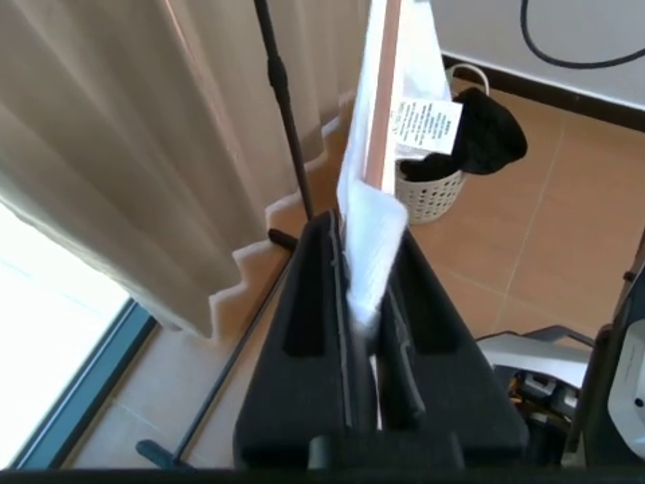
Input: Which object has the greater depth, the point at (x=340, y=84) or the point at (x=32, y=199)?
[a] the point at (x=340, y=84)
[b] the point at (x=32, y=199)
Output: [a]
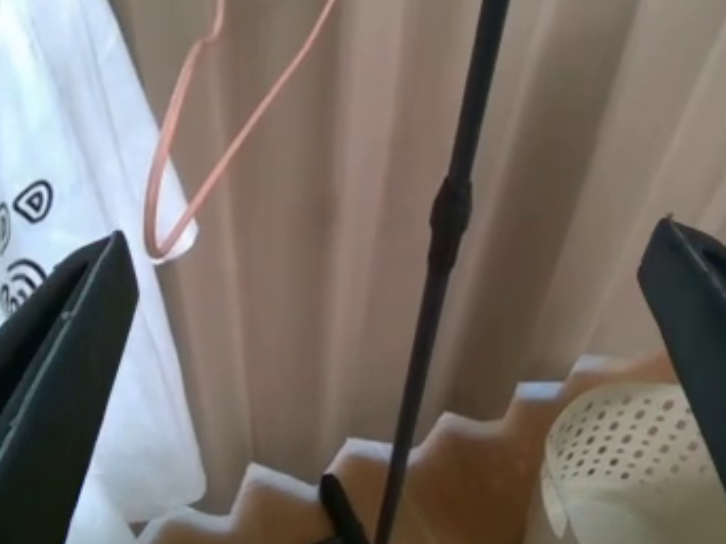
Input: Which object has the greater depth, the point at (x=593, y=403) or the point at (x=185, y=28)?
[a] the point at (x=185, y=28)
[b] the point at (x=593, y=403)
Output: [b]
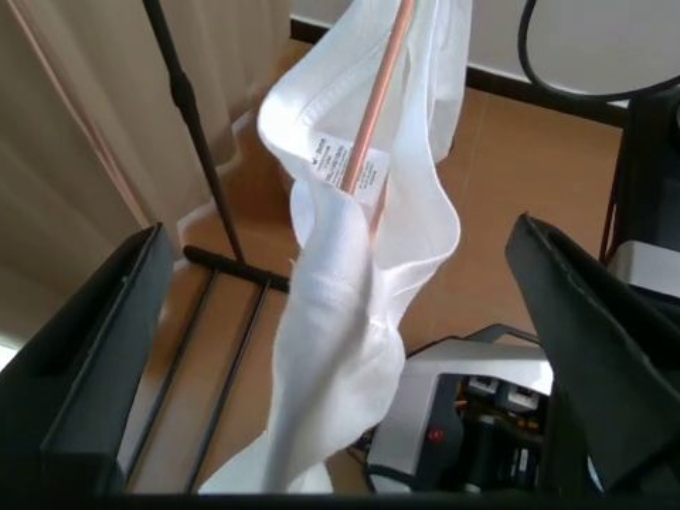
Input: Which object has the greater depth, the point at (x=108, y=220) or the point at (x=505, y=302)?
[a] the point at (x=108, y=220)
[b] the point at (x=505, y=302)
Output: [b]
